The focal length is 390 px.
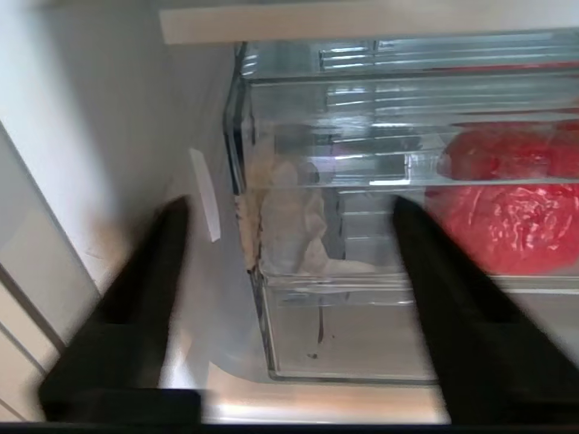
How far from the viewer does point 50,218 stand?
0.357ft

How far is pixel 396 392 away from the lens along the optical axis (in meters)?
0.200

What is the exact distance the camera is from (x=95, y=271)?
126 millimetres

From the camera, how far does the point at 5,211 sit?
102mm

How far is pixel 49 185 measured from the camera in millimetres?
103

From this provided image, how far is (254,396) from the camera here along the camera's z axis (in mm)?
200

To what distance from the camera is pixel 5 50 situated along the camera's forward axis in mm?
82

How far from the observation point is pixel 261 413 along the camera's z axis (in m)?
0.194
